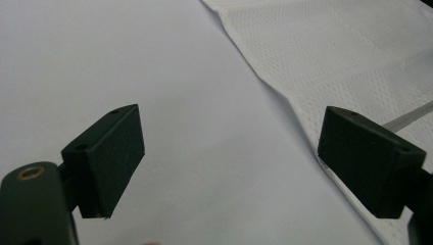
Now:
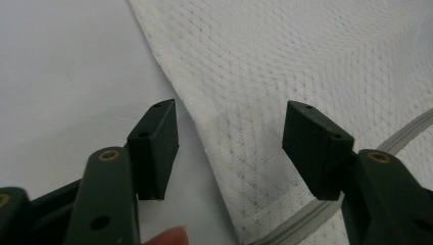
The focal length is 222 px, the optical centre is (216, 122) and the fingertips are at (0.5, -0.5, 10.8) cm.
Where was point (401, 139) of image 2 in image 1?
[406, 119]
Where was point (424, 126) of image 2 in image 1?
[421, 114]
